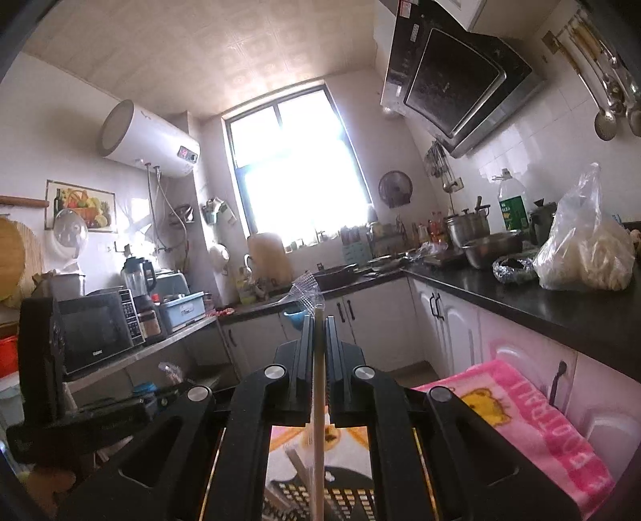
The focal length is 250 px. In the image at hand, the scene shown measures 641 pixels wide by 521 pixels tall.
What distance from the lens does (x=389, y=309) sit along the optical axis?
4.708 feet

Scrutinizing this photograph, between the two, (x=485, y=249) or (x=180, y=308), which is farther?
(x=180, y=308)

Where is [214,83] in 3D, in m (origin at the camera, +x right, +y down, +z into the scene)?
(-0.941, -1.619, 1.630)

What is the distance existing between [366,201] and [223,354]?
1659mm

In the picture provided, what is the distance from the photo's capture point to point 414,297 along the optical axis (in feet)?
4.48

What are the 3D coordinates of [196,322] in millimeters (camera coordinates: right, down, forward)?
(-773, 369, 1394)

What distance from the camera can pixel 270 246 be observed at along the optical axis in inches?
81.17

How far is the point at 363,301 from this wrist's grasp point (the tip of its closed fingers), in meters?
1.36

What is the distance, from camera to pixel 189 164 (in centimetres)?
171.3

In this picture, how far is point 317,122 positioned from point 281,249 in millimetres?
1274

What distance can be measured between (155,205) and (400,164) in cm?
201.2

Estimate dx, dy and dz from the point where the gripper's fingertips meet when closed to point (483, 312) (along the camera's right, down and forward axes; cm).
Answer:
(45.9, 10.1, 43.7)

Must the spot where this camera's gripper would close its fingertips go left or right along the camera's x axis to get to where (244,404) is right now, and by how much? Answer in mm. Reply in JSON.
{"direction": "left", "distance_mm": 23}

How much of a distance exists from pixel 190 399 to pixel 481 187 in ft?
5.13

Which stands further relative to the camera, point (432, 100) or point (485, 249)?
point (432, 100)

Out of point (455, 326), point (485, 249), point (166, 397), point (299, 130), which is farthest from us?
point (299, 130)

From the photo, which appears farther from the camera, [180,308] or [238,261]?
[238,261]

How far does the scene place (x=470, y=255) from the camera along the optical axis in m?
0.77

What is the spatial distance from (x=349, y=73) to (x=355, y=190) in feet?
4.39

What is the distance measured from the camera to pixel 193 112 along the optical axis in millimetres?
1902

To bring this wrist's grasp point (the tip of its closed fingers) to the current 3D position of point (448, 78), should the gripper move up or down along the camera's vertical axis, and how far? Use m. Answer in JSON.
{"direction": "up", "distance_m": 0.860}

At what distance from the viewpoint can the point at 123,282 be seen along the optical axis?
0.97 meters

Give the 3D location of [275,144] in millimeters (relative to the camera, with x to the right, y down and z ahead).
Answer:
(-426, -1156, 2167)

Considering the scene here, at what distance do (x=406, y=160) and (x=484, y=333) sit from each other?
5.692 feet

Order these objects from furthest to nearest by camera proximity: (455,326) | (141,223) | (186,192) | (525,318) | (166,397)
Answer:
1. (186,192)
2. (141,223)
3. (455,326)
4. (525,318)
5. (166,397)

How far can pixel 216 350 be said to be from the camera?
1.55 meters

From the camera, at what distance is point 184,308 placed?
4.313 feet
